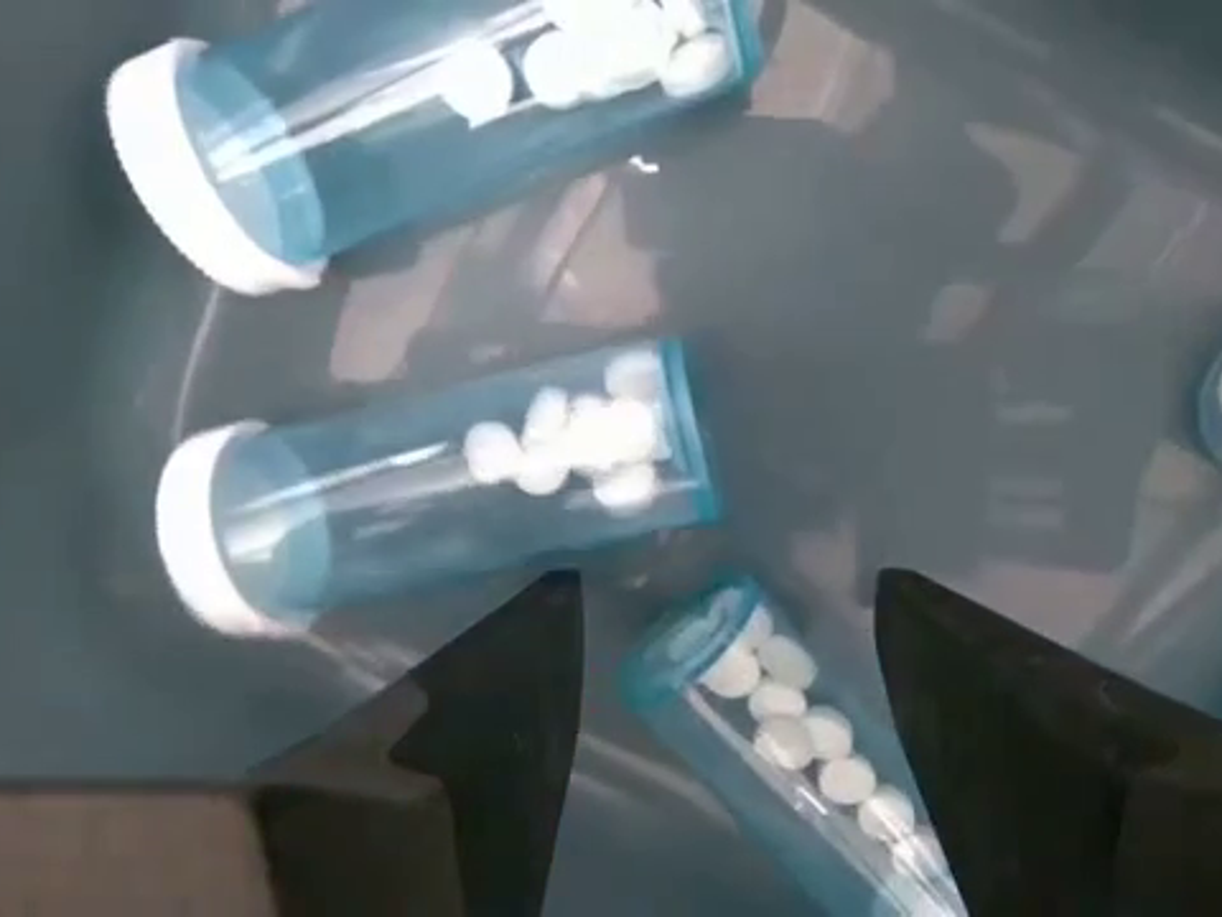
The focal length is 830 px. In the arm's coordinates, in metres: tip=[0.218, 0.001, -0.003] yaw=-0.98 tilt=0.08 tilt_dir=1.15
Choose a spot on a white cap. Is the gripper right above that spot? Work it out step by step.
White cap: pixel (184, 205)
Where the gripper would land: (733, 609)
Gap right in the picture ≈ -0.055 m
Gap up in the picture ≈ 0.051 m
Picture right, in the arm's axes = (cos(yaw), sin(yaw)) = (cos(-0.98), sin(-0.98)) = (0.557, -0.830)
Picture up, in the arm's axes = (-sin(yaw), cos(yaw)) = (0.830, 0.557)
Move = gap right * picture right + gap up * picture up = -0.055 * (0.557, -0.830) + 0.051 * (0.830, 0.557) = (0.012, 0.074) m
Goal = tip + move = (0.218, 0.001) + (0.012, 0.074) = (0.230, 0.075) m
Length of the move = sqrt(0.012^2 + 0.074^2) = 0.075 m
Lined up (within 0.02 m)? 0.075 >= 0.02, so no
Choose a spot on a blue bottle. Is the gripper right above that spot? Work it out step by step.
Blue bottle: pixel (350, 126)
Where the gripper would land: (733, 609)
Gap right in the picture ≈ -0.043 m
Gap up in the picture ≈ 0.059 m
Picture right, in the arm's axes = (cos(yaw), sin(yaw)) = (cos(-0.98), sin(-0.98)) = (0.557, -0.830)
Picture up, in the arm's axes = (-sin(yaw), cos(yaw)) = (0.830, 0.557)
Move = gap right * picture right + gap up * picture up = -0.043 * (0.557, -0.830) + 0.059 * (0.830, 0.557) = (0.025, 0.069) m
Goal = tip + move = (0.218, 0.001) + (0.025, 0.069) = (0.243, 0.070) m
Length of the move = sqrt(0.025^2 + 0.069^2) = 0.073 m
Lined up (within 0.02 m)? 0.073 >= 0.02, so no
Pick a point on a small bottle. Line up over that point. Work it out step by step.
Small bottle: pixel (322, 513)
Where the gripper would land: (733, 609)
Gap right in the picture ≈ -0.049 m
Gap up in the picture ≈ 0.017 m
Picture right, in the arm's axes = (cos(yaw), sin(yaw)) = (cos(-0.98), sin(-0.98)) = (0.557, -0.830)
Picture up, in the arm's axes = (-sin(yaw), cos(yaw)) = (0.830, 0.557)
Move = gap right * picture right + gap up * picture up = -0.049 * (0.557, -0.830) + 0.017 * (0.830, 0.557) = (-0.013, 0.050) m
Goal = tip + move = (0.218, 0.001) + (-0.013, 0.050) = (0.205, 0.051) m
Length of the move = sqrt((-0.013)^2 + 0.050^2) = 0.052 m
Lined up before moving (within 0.02 m)? 0.052 >= 0.02, so no
